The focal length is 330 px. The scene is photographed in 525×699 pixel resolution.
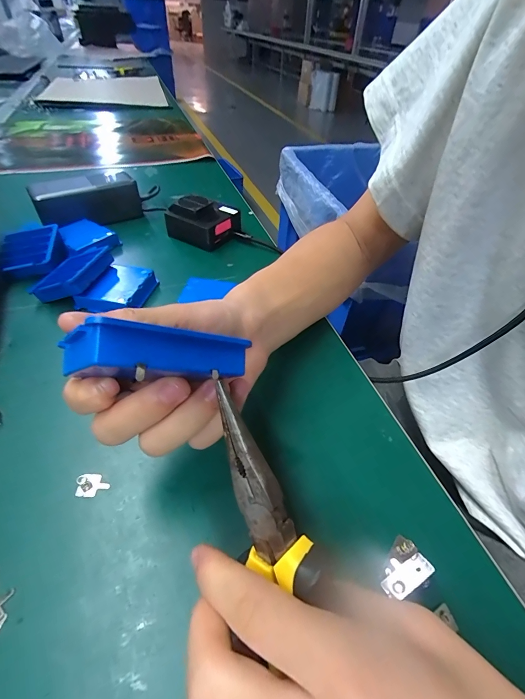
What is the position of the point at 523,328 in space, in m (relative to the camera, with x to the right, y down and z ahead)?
(0.200, -0.016, 0.249)

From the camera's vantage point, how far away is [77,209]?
0.431 metres

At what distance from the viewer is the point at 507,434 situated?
306 mm

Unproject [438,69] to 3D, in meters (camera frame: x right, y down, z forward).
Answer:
(0.128, -0.204, 0.236)

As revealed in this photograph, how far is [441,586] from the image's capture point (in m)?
0.172

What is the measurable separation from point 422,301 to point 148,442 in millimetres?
255

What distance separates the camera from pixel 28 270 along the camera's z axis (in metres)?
0.352

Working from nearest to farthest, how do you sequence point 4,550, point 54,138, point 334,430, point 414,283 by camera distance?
point 4,550
point 334,430
point 414,283
point 54,138

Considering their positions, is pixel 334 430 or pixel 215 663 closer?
pixel 215 663

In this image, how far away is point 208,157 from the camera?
0.673 metres

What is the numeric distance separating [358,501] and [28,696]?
194 millimetres

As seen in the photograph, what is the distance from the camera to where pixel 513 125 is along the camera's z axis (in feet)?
0.627

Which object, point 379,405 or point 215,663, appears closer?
point 215,663

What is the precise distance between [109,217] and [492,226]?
1.489 feet

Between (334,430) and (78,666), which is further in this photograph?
(334,430)

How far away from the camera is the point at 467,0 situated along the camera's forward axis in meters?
0.217

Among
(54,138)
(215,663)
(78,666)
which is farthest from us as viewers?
(54,138)

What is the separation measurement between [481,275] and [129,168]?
2.044ft

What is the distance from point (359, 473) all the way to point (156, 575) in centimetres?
14.4

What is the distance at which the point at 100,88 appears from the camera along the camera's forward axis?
124.4 centimetres

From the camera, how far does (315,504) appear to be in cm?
21.7

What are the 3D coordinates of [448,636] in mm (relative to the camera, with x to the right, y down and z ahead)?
(69, 106, 120)

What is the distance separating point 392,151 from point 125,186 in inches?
13.68
